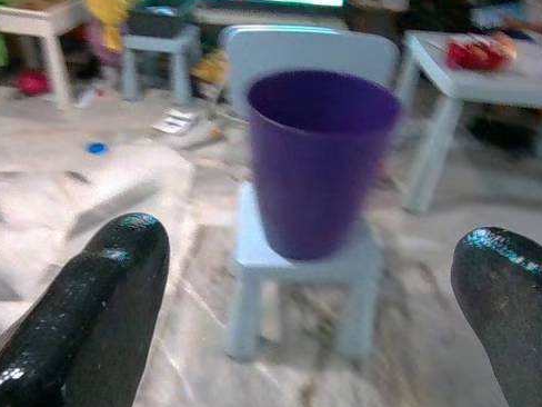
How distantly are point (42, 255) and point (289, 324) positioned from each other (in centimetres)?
71.2

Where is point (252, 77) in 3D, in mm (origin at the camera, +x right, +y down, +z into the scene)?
(-38, -268, 962)

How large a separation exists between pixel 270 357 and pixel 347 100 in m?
0.590

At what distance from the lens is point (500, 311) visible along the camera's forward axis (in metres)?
0.082

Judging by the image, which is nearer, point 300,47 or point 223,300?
point 300,47

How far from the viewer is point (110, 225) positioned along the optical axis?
0.104m

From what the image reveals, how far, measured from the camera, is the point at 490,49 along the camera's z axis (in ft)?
4.267

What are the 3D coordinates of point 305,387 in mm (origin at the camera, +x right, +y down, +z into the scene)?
(77, 398, 975)

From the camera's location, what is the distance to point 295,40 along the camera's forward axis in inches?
36.75

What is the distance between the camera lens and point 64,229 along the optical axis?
1354 mm

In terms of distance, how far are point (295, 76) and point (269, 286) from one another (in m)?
0.573

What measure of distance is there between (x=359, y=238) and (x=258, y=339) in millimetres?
325

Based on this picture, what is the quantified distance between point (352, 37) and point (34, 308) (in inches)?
38.24

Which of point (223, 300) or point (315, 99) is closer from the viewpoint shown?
point (315, 99)

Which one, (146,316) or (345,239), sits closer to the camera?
(146,316)

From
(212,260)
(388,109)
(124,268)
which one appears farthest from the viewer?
(212,260)

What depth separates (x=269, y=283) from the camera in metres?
1.208

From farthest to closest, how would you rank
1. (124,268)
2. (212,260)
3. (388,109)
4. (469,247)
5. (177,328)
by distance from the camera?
(212,260) → (177,328) → (388,109) → (469,247) → (124,268)

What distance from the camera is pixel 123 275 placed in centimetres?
7.4

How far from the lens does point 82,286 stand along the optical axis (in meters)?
0.068

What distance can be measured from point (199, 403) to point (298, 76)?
2.270 feet

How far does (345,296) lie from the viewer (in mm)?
1179

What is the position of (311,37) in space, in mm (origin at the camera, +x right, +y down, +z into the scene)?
(85, -344, 934)
